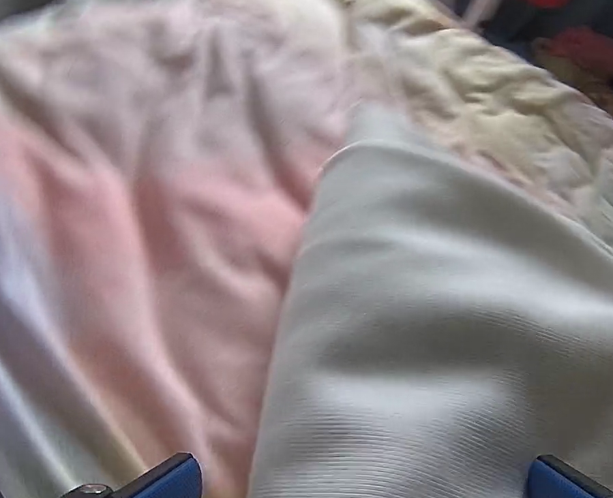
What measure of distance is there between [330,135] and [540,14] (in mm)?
1392

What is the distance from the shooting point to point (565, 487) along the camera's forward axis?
0.348ft

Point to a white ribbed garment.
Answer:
(451, 325)

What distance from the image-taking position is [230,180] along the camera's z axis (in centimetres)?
26.0

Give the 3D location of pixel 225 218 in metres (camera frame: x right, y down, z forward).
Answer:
(-0.038, -0.015, 0.237)

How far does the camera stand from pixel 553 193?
41.1 cm

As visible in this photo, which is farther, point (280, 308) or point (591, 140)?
point (591, 140)

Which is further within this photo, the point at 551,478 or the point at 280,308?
the point at 280,308

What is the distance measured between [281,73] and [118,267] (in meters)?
0.195

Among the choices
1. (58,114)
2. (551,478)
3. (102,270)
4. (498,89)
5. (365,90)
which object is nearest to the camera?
(551,478)

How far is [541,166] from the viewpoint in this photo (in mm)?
430

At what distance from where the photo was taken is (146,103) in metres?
0.273

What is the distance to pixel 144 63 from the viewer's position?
298 mm

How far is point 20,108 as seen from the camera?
0.250 meters

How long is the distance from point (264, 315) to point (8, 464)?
114 mm

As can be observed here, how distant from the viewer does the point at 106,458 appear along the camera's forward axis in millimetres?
147

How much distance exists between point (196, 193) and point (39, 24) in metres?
0.235

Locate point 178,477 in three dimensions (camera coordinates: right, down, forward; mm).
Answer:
(-34, 57, 119)
